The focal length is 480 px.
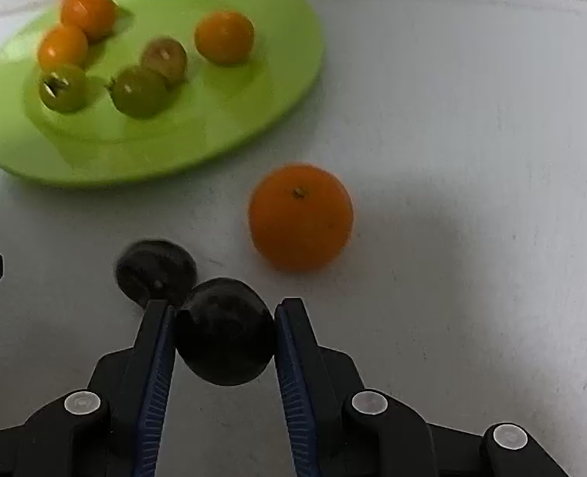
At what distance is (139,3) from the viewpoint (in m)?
0.30

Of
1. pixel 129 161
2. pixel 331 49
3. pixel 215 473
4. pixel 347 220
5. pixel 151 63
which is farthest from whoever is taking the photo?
pixel 331 49

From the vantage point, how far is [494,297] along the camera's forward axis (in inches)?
7.14

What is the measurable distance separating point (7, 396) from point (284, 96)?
184 millimetres

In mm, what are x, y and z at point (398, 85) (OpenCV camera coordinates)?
(61, -85, 257)

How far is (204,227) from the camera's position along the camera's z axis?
203mm

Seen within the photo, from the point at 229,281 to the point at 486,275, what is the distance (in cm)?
11.9

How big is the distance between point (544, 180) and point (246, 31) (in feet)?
0.58

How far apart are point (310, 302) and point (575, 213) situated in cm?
13.8

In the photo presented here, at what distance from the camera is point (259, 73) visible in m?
0.25

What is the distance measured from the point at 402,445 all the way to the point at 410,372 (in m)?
0.10

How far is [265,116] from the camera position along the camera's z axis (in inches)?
8.43

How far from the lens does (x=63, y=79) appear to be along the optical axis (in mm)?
224

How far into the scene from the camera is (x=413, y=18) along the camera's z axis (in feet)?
0.98

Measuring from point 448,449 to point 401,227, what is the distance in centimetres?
13.6

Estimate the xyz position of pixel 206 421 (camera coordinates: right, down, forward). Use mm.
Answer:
(-28, 65, 156)

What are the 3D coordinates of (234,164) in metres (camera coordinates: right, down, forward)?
(-0.028, -0.035, 0.223)

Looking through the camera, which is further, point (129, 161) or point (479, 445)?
point (129, 161)

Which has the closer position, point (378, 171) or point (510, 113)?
point (378, 171)

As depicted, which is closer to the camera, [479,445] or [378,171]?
[479,445]

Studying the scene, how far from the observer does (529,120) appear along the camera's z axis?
0.24 metres

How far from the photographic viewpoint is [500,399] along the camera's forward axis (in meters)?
0.16

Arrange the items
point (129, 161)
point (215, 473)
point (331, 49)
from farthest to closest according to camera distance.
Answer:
point (331, 49)
point (129, 161)
point (215, 473)
